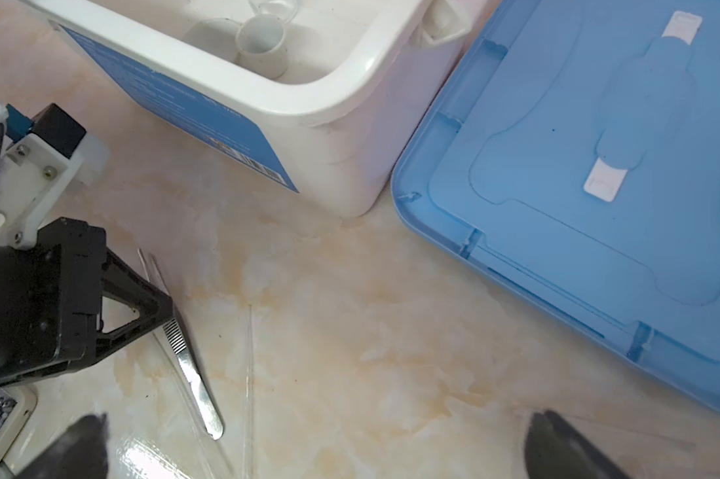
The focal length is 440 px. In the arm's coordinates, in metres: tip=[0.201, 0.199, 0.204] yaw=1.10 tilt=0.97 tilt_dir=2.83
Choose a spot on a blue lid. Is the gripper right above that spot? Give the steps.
Blue lid: at (677, 147)
Going straight down, the gripper lands at: (384, 434)
Gap right in the image ≈ 0.208 m
Gap up in the image ≈ 0.158 m
Image right, in the arm's axes = (cos(yaw), sin(yaw)) = (cos(1.10), sin(1.10)) = (0.454, 0.891)
Image up, in the arm's axes = (-sin(yaw), cos(yaw)) = (-0.891, 0.454)
Move = gap right × image right + gap up × image up = 0.208 × (0.454, 0.891) + 0.158 × (-0.891, 0.454) = (-0.046, 0.257) m
Target = tip + move = (0.201, 0.199) + (-0.046, 0.257) = (0.155, 0.456) m
Distance to move = √((-0.046)² + 0.257²) = 0.261 m
Lined up (within 0.02 m)? 0.261 ≥ 0.02, so no
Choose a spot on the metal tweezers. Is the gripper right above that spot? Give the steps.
Metal tweezers: at (190, 372)
Going straight down, the gripper lands at: (384, 434)
Gap right in the image ≈ -0.131 m
Gap up in the image ≈ 0.037 m
Image right, in the arm's axes = (cos(yaw), sin(yaw)) = (cos(1.10), sin(1.10)) = (0.454, 0.891)
Image up, in the arm's axes = (-sin(yaw), cos(yaw)) = (-0.891, 0.454)
Move = gap right × image right + gap up × image up = -0.131 × (0.454, 0.891) + 0.037 × (-0.891, 0.454) = (-0.092, -0.100) m
Target = tip + move = (0.201, 0.199) + (-0.092, -0.100) = (0.109, 0.099) m
Distance to move = √((-0.092)² + (-0.100)²) = 0.136 m
Lined up (within 0.02 m)? 0.136 ≥ 0.02, so no
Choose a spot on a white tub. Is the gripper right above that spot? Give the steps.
White tub: at (337, 161)
Going straight down, the gripper lands at: (384, 434)
Gap right in the image ≈ -0.009 m
Gap up in the image ≈ 0.126 m
Image right, in the arm's axes = (cos(yaw), sin(yaw)) = (cos(1.10), sin(1.10)) = (0.454, 0.891)
Image up, in the arm's axes = (-sin(yaw), cos(yaw)) = (-0.891, 0.454)
Move = gap right × image right + gap up × image up = -0.009 × (0.454, 0.891) + 0.126 × (-0.891, 0.454) = (-0.116, 0.049) m
Target = tip + move = (0.201, 0.199) + (-0.116, 0.049) = (0.085, 0.248) m
Distance to move = √((-0.116)² + 0.049²) = 0.126 m
Lined up (within 0.02 m)? 0.126 ≥ 0.02, so no
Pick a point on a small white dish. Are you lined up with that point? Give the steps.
Small white dish: at (262, 46)
Going straight down, the gripper lands at: (384, 434)
Gap right in the image ≈ -0.081 m
Gap up in the image ≈ 0.283 m
Image right, in the arm's axes = (cos(yaw), sin(yaw)) = (cos(1.10), sin(1.10)) = (0.454, 0.891)
Image up, in the arm's axes = (-sin(yaw), cos(yaw)) = (-0.891, 0.454)
Move = gap right × image right + gap up × image up = -0.081 × (0.454, 0.891) + 0.283 × (-0.891, 0.454) = (-0.289, 0.056) m
Target = tip + move = (0.201, 0.199) + (-0.289, 0.056) = (-0.088, 0.255) m
Distance to move = √((-0.289)² + 0.056²) = 0.294 m
Lined up (within 0.02 m)? 0.294 ≥ 0.02, so no
